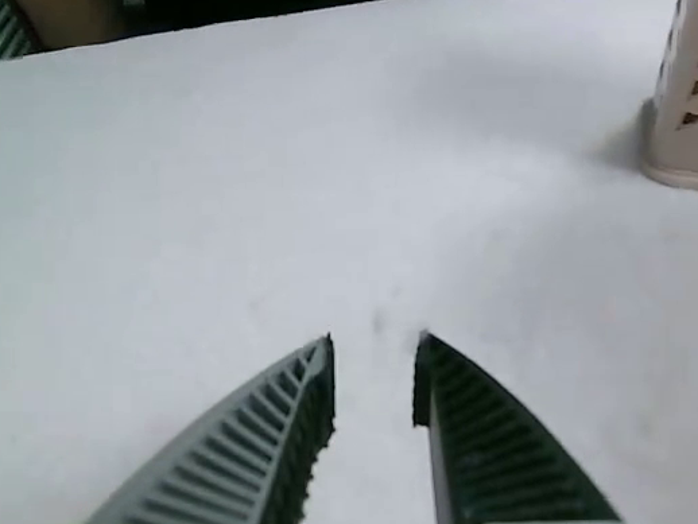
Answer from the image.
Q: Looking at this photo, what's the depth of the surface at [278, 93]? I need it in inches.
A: Roughly 14.6 inches
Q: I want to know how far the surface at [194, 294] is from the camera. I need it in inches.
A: Roughly 10.7 inches
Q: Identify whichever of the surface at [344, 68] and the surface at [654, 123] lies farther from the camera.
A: The surface at [344, 68]
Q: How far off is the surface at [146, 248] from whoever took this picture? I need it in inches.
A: Roughly 11.7 inches
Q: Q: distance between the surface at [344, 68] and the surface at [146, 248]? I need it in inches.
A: Roughly 6.7 inches
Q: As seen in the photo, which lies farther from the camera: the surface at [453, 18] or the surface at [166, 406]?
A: The surface at [453, 18]
